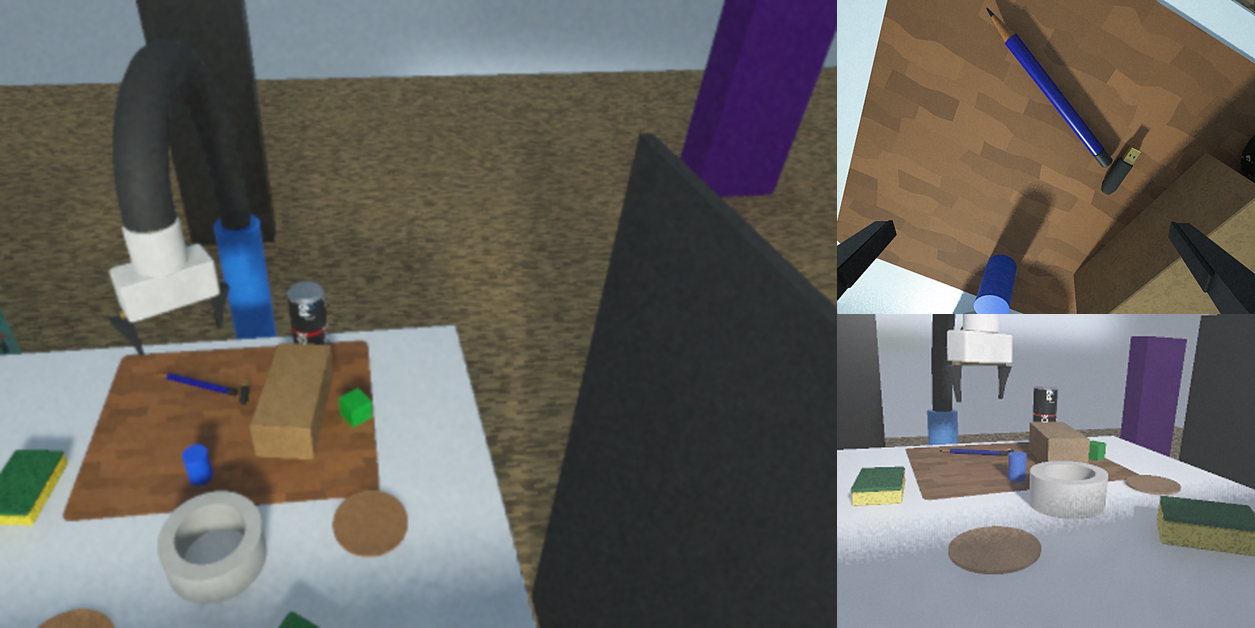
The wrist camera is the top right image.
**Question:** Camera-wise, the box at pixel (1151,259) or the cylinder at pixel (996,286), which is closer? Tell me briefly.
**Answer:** The nearer one is the box.

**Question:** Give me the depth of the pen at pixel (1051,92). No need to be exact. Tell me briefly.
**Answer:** 173 mm or so.

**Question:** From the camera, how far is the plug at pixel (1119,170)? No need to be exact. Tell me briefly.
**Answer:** The camera is 193 mm from the plug at pixel (1119,170).

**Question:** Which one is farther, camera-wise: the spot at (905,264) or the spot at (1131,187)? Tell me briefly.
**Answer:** Farther: the spot at (905,264)

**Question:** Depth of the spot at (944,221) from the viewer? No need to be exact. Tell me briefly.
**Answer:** I'd say 229 mm.

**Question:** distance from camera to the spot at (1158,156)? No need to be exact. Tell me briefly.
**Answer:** The spot at (1158,156) sits about 199 mm away.

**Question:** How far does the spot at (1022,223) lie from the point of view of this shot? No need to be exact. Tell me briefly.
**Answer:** Roughly 227 mm.

